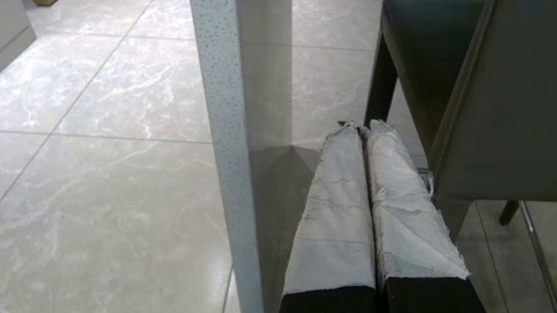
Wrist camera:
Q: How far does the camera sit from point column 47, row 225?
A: It's roughly 110.3 cm from the lens.
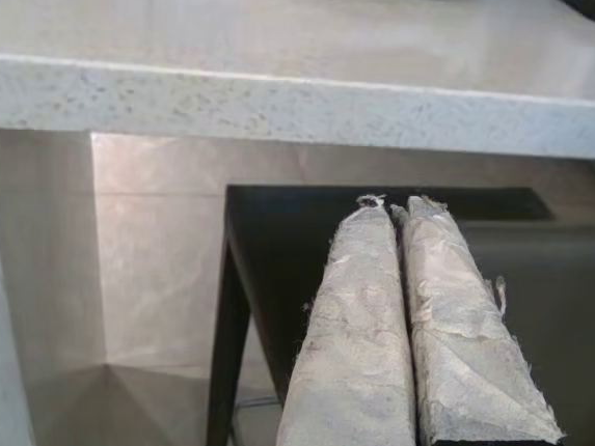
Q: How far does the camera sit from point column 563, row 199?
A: It's roughly 203.3 cm from the lens.
